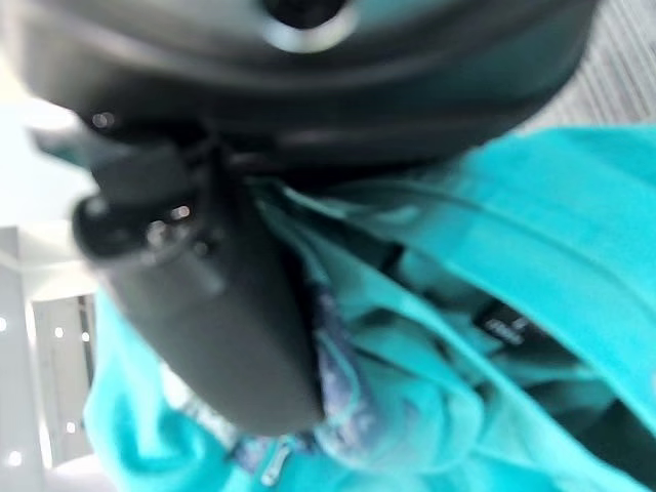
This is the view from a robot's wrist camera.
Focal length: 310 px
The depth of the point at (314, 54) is 1.8 in.
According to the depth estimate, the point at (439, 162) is 3.1 in from the camera.
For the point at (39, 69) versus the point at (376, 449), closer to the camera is the point at (39, 69).
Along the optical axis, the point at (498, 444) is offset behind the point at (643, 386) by 0.9 in.
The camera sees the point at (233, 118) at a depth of 2.0 in.
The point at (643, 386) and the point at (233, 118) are 4.0 in apart.
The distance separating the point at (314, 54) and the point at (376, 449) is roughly 3.2 in.
